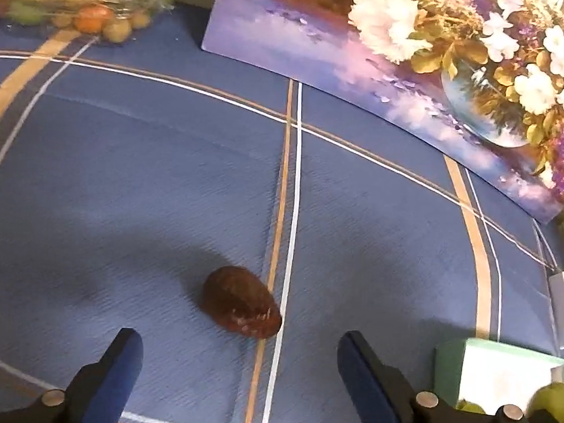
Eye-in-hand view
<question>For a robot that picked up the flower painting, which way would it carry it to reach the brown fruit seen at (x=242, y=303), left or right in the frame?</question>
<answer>Left</answer>
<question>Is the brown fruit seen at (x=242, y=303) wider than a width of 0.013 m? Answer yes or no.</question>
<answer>Yes</answer>
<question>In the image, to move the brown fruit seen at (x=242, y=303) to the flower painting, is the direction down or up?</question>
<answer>Up</answer>
